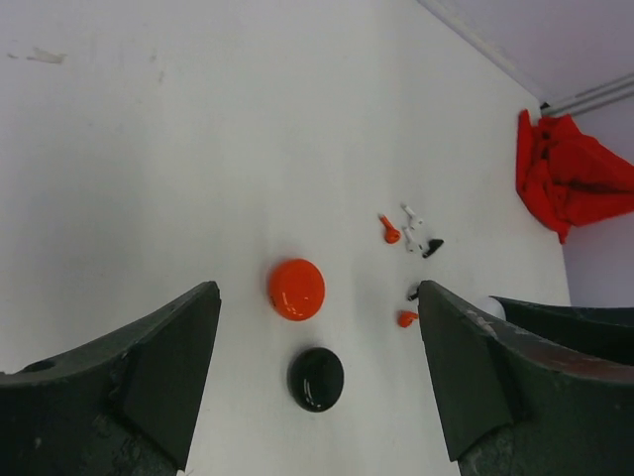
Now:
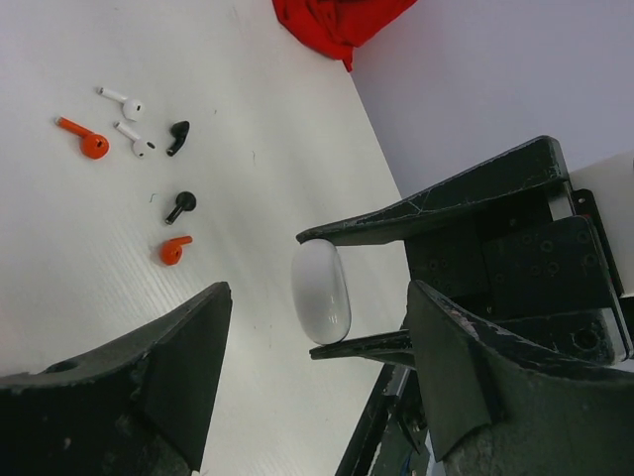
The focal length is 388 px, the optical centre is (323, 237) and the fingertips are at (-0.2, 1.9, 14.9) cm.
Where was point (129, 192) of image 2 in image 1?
[397, 270]
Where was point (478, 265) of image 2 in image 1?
out of view
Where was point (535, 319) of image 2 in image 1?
out of view
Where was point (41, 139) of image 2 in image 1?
[370, 223]
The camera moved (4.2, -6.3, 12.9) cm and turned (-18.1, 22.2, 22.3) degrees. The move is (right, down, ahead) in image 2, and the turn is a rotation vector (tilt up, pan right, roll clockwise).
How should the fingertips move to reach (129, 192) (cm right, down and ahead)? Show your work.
Same point in image 1: (397, 270)
Lens distortion: small
Corrected for the turn = (397, 270) rotated by (18.1, -22.2, -22.3) degrees = (230, 146)
Parallax in x = 230 - 129 = 101 px
Pixels from centre = 230 - 323 = -93 px
Depth = (focal length * move right - pixels from centre * move ahead) / parallax = (388 * 4.2 - (-93) * 12.9) / 101 = (1629.6 - (-1199.7)) / 101 = 2829.3 / 101 = 28.0 cm
Right of the camera = (x - centre x) * depth / focal length = (129 - 323) * 28.0 / 388 = -14.0 cm
Down from the camera = (y - centre y) * depth / focal length = (192 - 237) * 28.0 / 388 = -3.2 cm
From the fingertips = (right, down, depth) - fingertips = (-14.0, -3.2, 28.0) - (-0.2, 1.9, 14.9) = (-13.8, -5.1, 13.1) cm
Between the fingers? no
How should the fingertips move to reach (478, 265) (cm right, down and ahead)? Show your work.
Same point in image 1: out of view, so can't triangulate
Estimated depth: about 19.7 cm
Right of the camera = (x - centre x) * depth / focal length = (478 - 323) * 19.7 / 388 = 7.9 cm
Down from the camera = (y - centre y) * depth / focal length = (265 - 237) * 19.7 / 388 = 1.4 cm
From the fingertips = (right, down, depth) - fingertips = (7.9, 1.4, 19.7) - (-0.2, 1.9, 14.9) = (8.1, -0.5, 4.8) cm
Between the fingers? no
